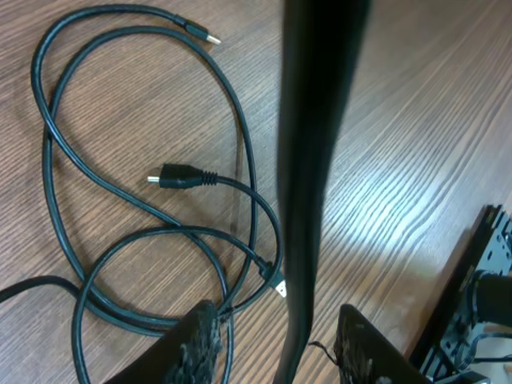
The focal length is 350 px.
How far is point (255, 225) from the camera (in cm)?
30.4
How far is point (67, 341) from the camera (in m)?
0.235
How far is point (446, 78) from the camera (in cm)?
48.6
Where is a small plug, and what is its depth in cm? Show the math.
Location: (180, 176)
Edges: (159, 175), (214, 178)
Size in the image = √((214 − 159)² + (178 − 175)²) = 55 px
Real size ≈ 4.1 cm
Depth = focal length × real size ÷ size in the image = 350 × 4.1 ÷ 55 = 26.1 cm
